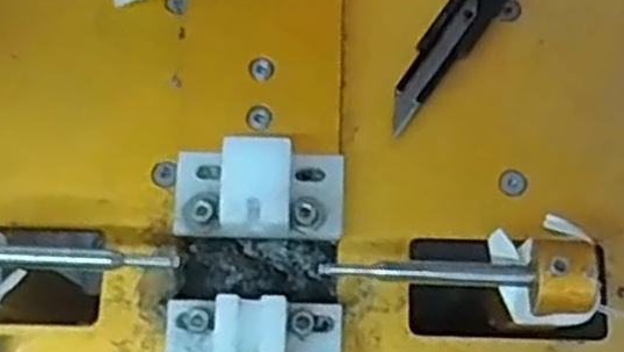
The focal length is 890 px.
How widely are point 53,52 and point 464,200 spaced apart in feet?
0.47

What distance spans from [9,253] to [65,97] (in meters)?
0.07

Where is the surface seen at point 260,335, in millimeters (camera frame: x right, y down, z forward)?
(-14, 44, 247)

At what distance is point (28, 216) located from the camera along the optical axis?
280 mm

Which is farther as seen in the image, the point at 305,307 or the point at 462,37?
the point at 462,37

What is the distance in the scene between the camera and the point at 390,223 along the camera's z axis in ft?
0.92

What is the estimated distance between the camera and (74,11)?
0.984 ft

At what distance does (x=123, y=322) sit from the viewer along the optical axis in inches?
10.68

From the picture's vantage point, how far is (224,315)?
0.25 meters

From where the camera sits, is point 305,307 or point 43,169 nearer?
point 305,307

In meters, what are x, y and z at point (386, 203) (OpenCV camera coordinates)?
(0.024, 0.009, 0.280)

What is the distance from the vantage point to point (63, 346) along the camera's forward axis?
0.27m

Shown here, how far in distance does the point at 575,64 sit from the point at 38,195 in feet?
0.59

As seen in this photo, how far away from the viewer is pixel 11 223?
0.915 ft

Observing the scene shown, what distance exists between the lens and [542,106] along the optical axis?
290 mm

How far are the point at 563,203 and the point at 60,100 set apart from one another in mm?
165

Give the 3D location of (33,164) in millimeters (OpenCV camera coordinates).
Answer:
(-90, -4, 286)

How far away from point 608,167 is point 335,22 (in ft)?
0.32

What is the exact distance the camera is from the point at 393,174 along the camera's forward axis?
0.928ft

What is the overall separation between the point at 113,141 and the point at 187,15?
4.8 centimetres
